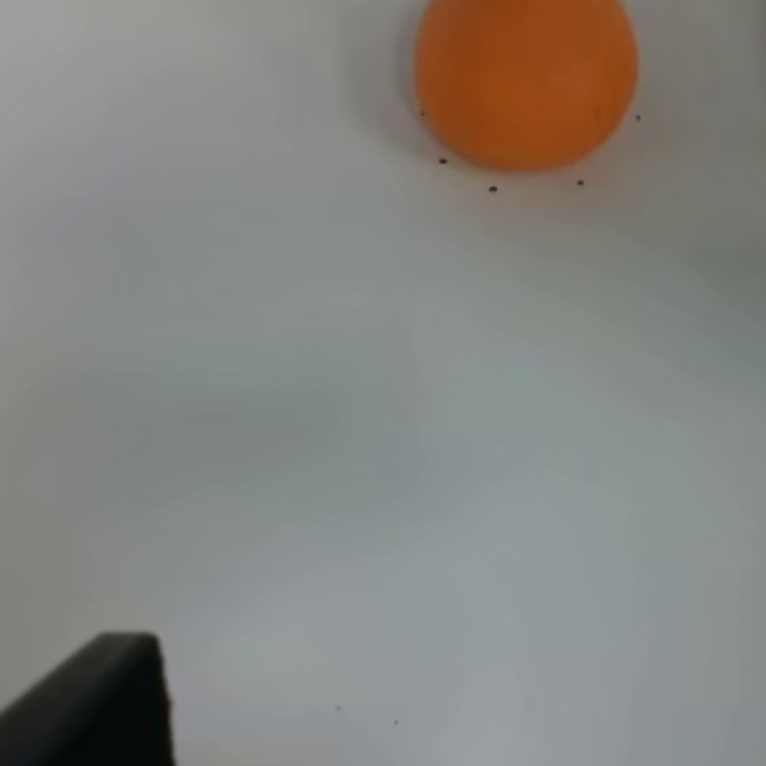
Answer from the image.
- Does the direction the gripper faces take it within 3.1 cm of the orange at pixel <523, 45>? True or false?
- True.
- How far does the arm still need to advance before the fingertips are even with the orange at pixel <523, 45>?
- 0.367 m.
